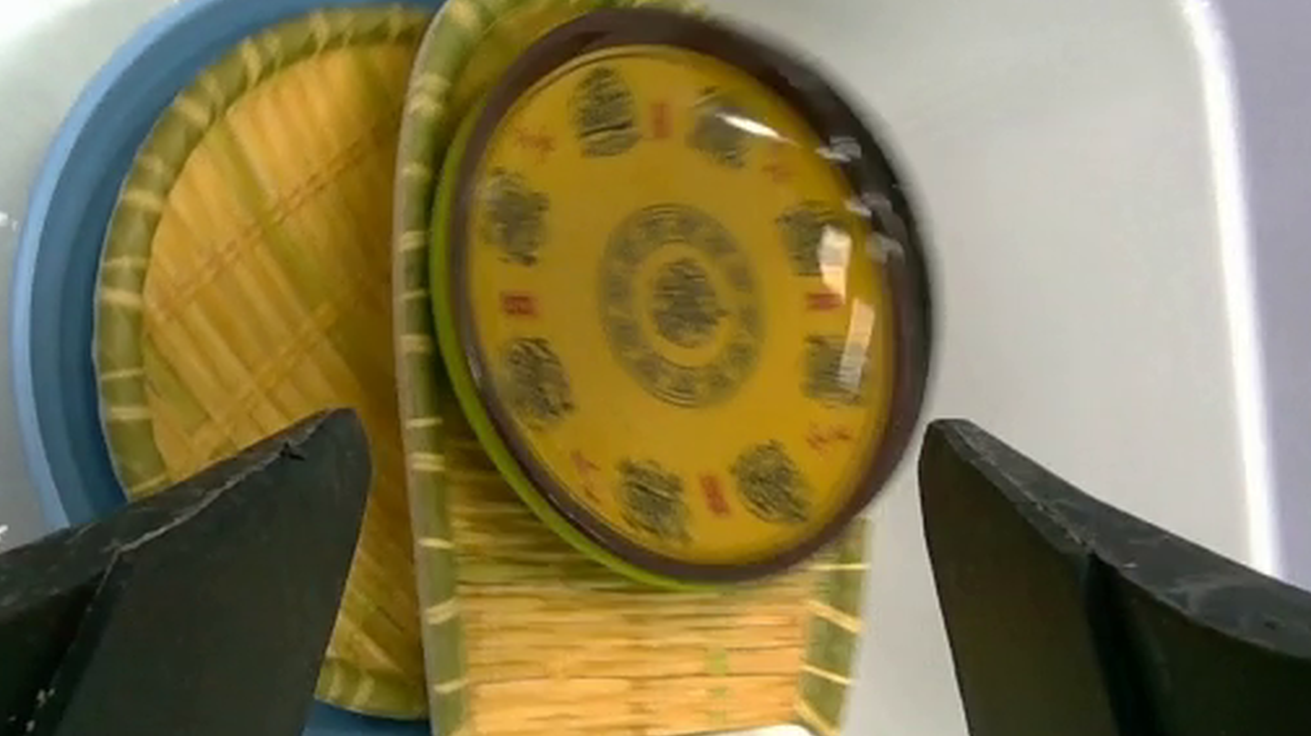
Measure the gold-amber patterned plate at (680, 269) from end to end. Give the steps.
Real span ≈ 15.1 cm
Endpoints: (681, 14), (681, 583)
Apparent span = 583 - 14 = 569 px
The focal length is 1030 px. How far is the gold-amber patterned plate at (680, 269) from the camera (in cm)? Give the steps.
Distance = focal length × real span / apparent span = 1030 × 15.1 / 569 = 27.3 cm
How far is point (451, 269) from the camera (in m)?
0.230
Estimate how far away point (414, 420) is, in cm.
22.7
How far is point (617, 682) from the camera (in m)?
0.253
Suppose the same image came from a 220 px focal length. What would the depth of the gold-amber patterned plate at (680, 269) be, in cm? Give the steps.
Distance = focal length × real span / apparent span = 220 × 15.1 / 569 = 5.8 cm
